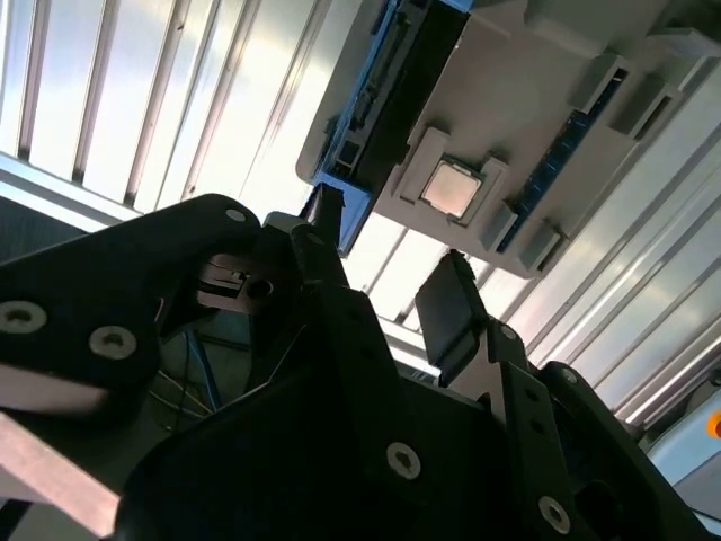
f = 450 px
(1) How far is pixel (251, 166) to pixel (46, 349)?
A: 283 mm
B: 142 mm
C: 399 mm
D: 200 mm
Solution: A
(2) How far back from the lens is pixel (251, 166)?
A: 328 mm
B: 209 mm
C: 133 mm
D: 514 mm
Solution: A
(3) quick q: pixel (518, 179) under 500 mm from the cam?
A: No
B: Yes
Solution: B
